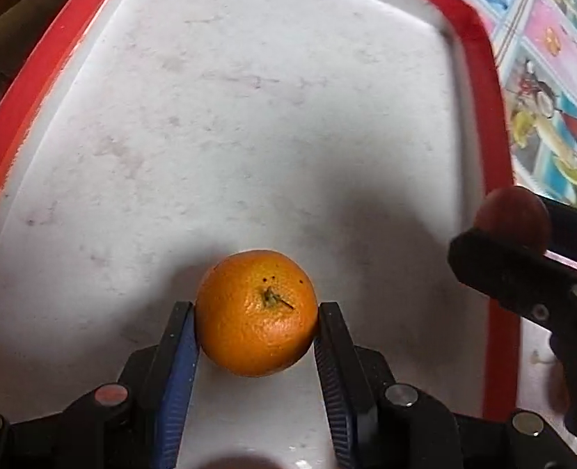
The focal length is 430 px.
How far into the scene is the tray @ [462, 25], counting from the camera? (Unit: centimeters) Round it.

about 23 cm

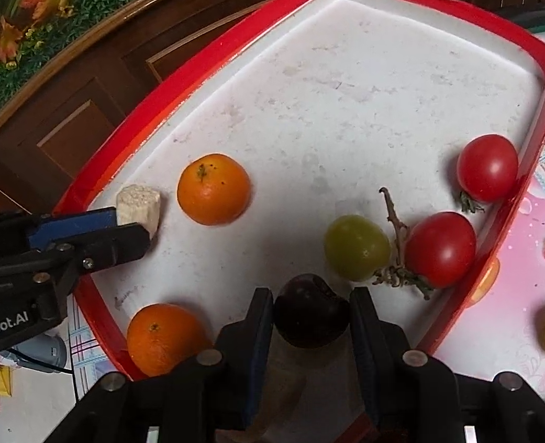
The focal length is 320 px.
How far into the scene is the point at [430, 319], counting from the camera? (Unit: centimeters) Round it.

about 11 cm

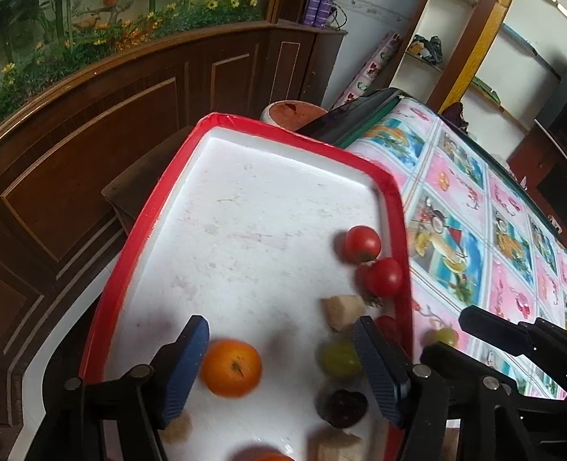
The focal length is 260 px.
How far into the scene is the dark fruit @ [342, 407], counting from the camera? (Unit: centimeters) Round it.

about 13 cm

